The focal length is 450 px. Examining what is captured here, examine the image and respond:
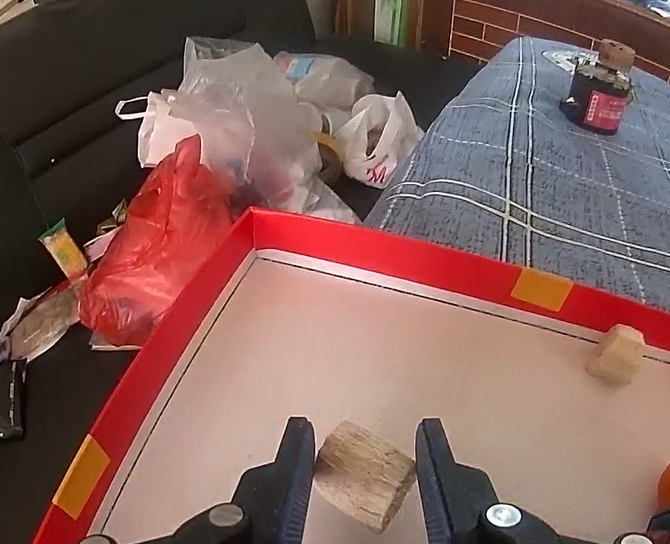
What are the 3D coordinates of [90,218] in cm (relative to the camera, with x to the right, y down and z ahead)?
(-45.9, -10.9, 75.4)

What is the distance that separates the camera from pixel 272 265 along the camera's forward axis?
0.21 meters

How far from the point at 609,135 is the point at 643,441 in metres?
0.32

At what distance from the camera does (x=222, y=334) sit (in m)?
0.18

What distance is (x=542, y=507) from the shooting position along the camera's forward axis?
0.13m

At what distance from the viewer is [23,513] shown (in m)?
0.41

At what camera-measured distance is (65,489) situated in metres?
0.10

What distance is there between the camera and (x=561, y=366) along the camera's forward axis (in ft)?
0.57

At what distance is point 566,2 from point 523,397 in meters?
1.05

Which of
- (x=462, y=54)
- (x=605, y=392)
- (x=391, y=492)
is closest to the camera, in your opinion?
(x=391, y=492)

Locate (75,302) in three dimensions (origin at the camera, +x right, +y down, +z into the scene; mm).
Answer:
(-422, 39, 642)

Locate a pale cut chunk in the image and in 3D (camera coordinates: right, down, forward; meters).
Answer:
(366, 478), at (0.008, 0.054, 0.109)

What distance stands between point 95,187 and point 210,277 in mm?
711

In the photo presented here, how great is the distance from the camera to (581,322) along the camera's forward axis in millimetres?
181

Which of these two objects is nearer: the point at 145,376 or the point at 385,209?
the point at 145,376

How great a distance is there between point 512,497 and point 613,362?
0.239 feet

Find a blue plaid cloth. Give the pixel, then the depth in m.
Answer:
(625, 201), 0.275 m

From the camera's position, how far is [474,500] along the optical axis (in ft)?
0.26

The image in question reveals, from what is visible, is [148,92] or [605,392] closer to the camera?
[605,392]
